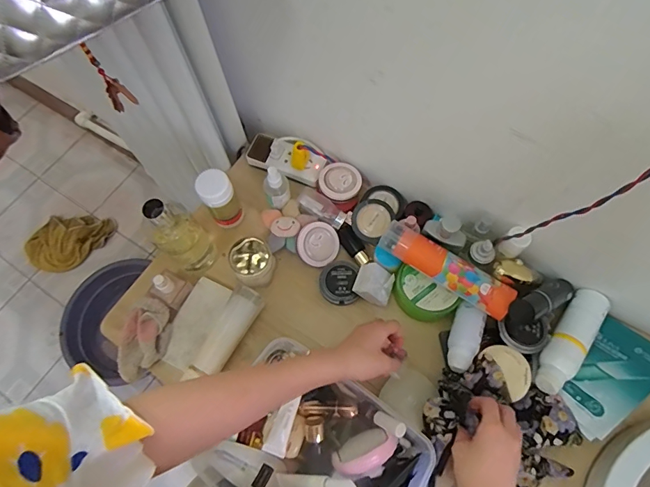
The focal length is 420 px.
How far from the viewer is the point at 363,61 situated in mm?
574

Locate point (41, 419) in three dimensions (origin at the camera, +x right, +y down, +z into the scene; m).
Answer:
(-0.172, 0.106, 0.260)

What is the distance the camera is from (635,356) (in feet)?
1.935

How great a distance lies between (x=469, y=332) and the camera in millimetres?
594

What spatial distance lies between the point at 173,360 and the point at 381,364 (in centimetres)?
33.3

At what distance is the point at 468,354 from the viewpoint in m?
0.579

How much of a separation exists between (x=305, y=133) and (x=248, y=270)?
0.966 feet

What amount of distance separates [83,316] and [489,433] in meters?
1.373

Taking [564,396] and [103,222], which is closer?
[564,396]

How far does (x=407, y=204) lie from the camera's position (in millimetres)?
703

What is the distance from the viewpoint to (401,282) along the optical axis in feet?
2.091

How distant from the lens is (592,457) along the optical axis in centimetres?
57.3

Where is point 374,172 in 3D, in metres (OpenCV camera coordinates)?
(0.087, -0.125, 0.730)

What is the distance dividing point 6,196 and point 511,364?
1980 millimetres

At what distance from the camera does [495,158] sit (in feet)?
2.050

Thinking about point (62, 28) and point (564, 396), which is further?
point (564, 396)

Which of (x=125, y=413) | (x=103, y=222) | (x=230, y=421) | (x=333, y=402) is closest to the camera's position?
(x=125, y=413)

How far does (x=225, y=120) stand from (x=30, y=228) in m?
1.332

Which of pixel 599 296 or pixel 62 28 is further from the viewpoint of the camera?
pixel 599 296

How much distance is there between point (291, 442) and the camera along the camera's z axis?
534 mm

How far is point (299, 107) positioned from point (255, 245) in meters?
0.261

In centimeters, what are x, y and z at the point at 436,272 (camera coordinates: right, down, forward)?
(16.1, 4.1, 60.1)

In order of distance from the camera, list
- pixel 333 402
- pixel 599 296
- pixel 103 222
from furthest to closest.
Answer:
pixel 103 222
pixel 599 296
pixel 333 402
